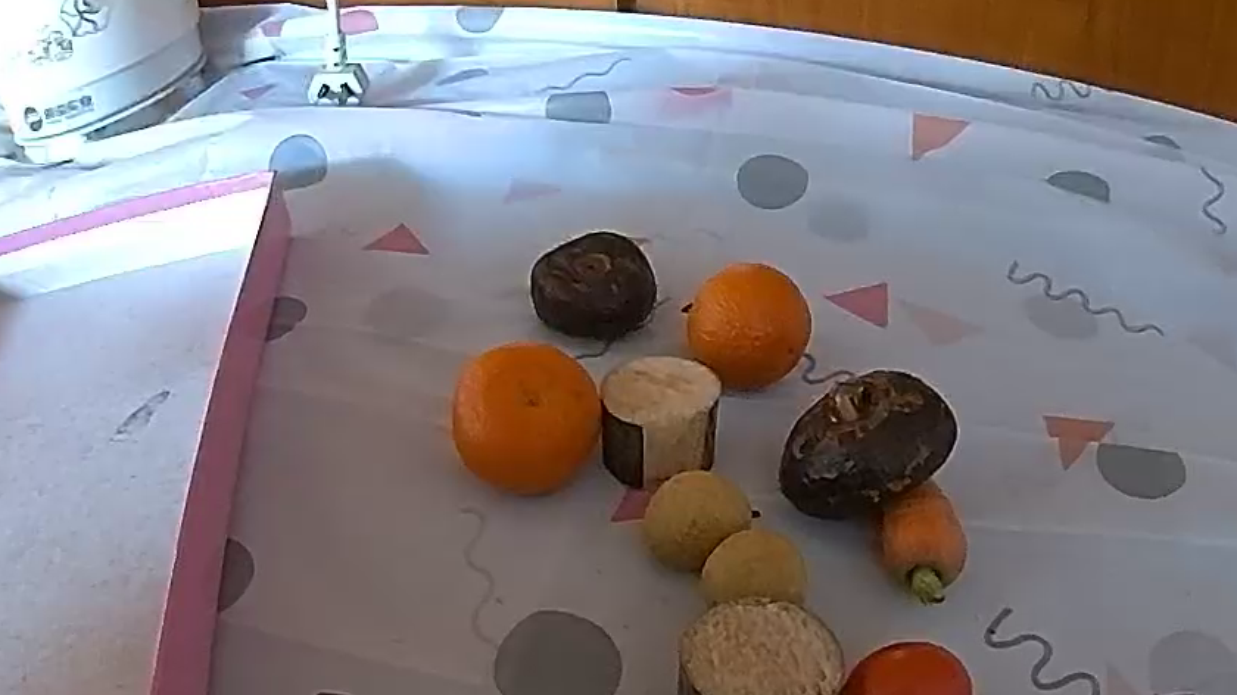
Q: left or right: which way does the small carrot @ (924, 542) go to reach the shallow pink-rimmed tray @ (242, 346)?
A: Left.
Q: Is the small carrot @ (924, 542) narrow enough to grasp if the fingers open to 0.037 meters? True or false?
A: True.
Q: The small carrot @ (924, 542) won't move. To reach it, does the shallow pink-rimmed tray @ (242, 346) go up or down in the image?
A: Down.
